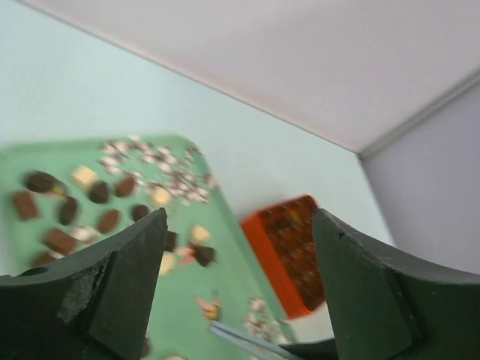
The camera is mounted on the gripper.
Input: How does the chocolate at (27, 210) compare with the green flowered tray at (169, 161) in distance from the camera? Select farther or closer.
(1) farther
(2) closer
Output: 2
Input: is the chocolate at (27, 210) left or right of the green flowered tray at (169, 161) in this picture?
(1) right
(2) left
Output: 2
